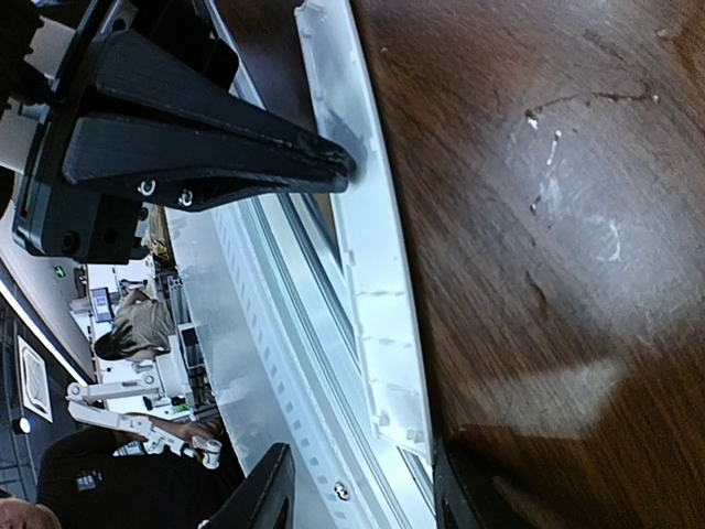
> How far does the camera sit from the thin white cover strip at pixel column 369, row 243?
approximately 0.102 metres
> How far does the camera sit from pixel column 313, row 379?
approximately 0.158 metres
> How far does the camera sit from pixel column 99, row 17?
approximately 0.086 metres
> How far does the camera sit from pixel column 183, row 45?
approximately 0.116 metres
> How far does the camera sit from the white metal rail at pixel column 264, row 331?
approximately 0.203 metres
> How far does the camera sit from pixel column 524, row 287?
approximately 0.065 metres
